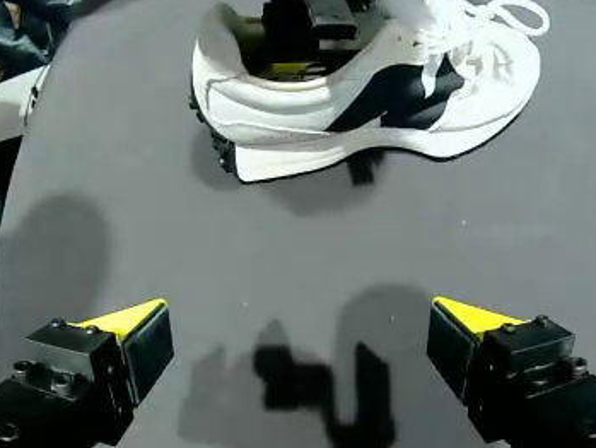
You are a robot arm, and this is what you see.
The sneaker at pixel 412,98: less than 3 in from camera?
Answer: No
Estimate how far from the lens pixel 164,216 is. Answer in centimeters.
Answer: ~26.8 cm
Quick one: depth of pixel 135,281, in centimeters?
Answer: ~25.1 cm
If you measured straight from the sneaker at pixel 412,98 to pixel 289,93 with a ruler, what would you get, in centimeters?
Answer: ~8.1 cm
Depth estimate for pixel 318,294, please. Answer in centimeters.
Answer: ~24.0 cm
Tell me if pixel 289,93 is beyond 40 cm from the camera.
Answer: No
